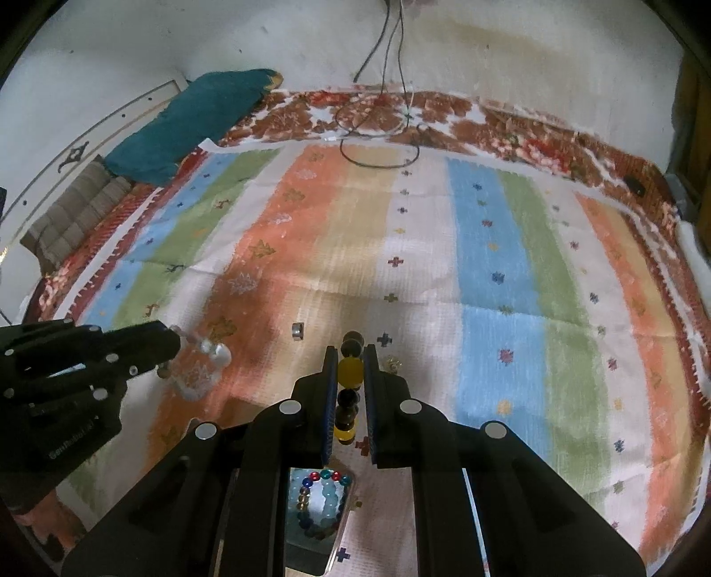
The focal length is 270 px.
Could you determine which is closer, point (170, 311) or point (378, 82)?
point (170, 311)

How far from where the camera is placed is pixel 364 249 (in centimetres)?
37.2

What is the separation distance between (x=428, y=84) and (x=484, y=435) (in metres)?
0.97

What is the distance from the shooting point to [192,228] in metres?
0.42

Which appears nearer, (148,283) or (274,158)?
(148,283)

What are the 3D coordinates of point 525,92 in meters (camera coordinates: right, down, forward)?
(0.563, -0.654, 0.584)

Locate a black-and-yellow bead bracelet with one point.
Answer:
(349, 377)

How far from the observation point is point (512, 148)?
579 mm

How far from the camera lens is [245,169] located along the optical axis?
53.9 cm

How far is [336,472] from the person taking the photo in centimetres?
20.7

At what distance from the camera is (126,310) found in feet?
1.05

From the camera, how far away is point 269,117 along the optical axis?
0.70m

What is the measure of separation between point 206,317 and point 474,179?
0.53 m

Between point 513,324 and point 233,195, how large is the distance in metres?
0.52

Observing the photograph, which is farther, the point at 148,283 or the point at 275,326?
the point at 148,283

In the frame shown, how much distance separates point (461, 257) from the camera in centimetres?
35.8

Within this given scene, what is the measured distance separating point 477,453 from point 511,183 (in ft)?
1.93

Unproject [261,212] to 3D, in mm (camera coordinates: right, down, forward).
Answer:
(-159, -133, 433)
